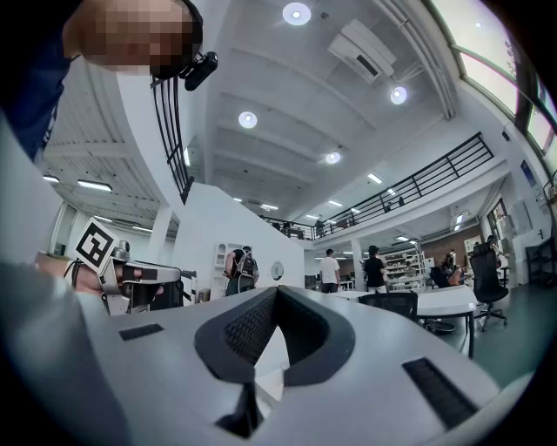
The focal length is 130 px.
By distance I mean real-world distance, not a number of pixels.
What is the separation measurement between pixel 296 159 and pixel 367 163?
2.820 metres

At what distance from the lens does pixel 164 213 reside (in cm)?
239.1

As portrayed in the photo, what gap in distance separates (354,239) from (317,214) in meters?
3.032

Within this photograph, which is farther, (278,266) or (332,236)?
(332,236)

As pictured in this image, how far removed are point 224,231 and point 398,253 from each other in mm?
5948

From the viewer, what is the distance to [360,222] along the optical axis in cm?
426.2

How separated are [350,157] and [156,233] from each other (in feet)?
21.600

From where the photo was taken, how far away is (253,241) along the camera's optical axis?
3.777m

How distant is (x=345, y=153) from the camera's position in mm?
4675

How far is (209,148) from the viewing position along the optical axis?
4.236 meters

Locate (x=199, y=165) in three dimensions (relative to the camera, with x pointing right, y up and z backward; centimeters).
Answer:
(-315.8, 231.5, -460.7)

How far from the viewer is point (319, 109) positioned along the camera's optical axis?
130.90 inches

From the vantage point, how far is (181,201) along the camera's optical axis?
3122mm

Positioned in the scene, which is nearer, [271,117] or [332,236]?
[271,117]

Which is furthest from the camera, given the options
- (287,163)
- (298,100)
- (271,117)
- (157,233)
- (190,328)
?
(287,163)

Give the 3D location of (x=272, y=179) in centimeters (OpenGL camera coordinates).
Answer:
(-24.2, 205.2, -616.7)

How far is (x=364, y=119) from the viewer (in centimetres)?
331.2

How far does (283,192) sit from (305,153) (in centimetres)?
255.1

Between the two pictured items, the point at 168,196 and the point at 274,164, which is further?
the point at 274,164

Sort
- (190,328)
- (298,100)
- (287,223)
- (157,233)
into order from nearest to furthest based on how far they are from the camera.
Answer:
(190,328) → (157,233) → (298,100) → (287,223)

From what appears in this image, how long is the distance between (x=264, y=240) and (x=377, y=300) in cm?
333.8

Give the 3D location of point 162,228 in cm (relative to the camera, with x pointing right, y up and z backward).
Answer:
(-247.5, -13.7, -227.5)

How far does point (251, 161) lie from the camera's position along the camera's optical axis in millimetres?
5249
